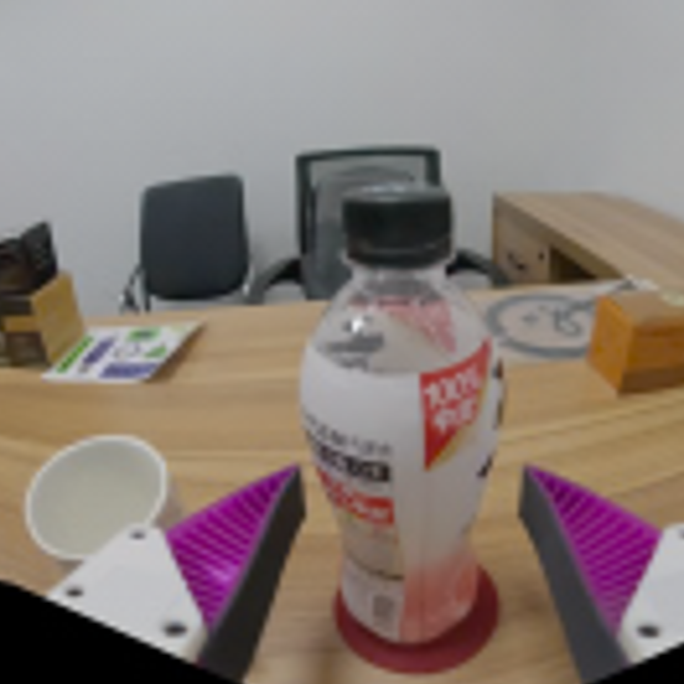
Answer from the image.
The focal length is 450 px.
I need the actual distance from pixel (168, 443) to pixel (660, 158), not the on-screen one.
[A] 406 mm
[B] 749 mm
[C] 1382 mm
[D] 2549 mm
C
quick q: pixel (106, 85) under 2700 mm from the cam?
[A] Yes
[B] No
A
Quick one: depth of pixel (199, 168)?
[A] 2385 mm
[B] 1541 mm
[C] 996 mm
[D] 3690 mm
B
